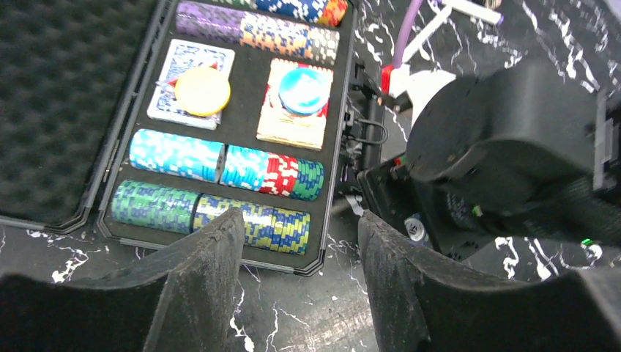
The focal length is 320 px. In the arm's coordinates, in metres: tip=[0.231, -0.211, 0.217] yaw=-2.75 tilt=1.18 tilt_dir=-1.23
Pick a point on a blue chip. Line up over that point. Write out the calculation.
Blue chip: at (305, 86)
Going straight down, the gripper lands at: (280, 245)
Error right in the picture ~ 0.019 m
Error up in the picture ~ 0.152 m
Picture right, in the arm's axes = (cos(yaw), sin(yaw)) = (cos(-2.75), sin(-2.75)) = (-0.924, -0.382)
Picture up, in the arm's axes = (-sin(yaw), cos(yaw)) = (0.382, -0.924)
Move = error right * picture right + error up * picture up = 0.019 * (-0.924, -0.382) + 0.152 * (0.382, -0.924) = (0.041, -0.148) m
New position = tip + move = (0.231, -0.211) + (0.041, -0.148) = (0.272, -0.359) m
Distance to move = sqrt(0.041**2 + (-0.148)**2) = 0.154 m
Already lined up (within 0.02 m)? 0.154 >= 0.02, so no
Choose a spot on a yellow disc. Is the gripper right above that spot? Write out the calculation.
Yellow disc: at (201, 87)
Going straight down, the gripper lands at: (280, 245)
Error right in the picture ~ -0.079 m
Error up in the picture ~ 0.144 m
Picture right, in the arm's axes = (cos(yaw), sin(yaw)) = (cos(-2.75), sin(-2.75)) = (-0.924, -0.382)
Picture up, in the arm's axes = (-sin(yaw), cos(yaw)) = (0.382, -0.924)
Move = error right * picture right + error up * picture up = -0.079 * (-0.924, -0.382) + 0.144 * (0.382, -0.924) = (0.128, -0.103) m
New position = tip + move = (0.231, -0.211) + (0.128, -0.103) = (0.359, -0.314) m
Distance to move = sqrt(0.128**2 + (-0.103)**2) = 0.164 m
Lined up (within 0.02 m)? 0.164 >= 0.02, so no
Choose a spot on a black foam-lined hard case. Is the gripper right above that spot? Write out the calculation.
Black foam-lined hard case: at (85, 47)
Going straight down, the gripper lands at: (280, 245)
Error right in the picture ~ -0.195 m
Error up in the picture ~ 0.185 m
Picture right, in the arm's axes = (cos(yaw), sin(yaw)) = (cos(-2.75), sin(-2.75)) = (-0.924, -0.382)
Picture up, in the arm's axes = (-sin(yaw), cos(yaw)) = (0.382, -0.924)
Move = error right * picture right + error up * picture up = -0.195 * (-0.924, -0.382) + 0.185 * (0.382, -0.924) = (0.251, -0.096) m
New position = tip + move = (0.231, -0.211) + (0.251, -0.096) = (0.482, -0.307) m
Distance to move = sqrt(0.251**2 + (-0.096)**2) = 0.269 m
Lined up (within 0.02 m)? 0.269 >= 0.02, so no
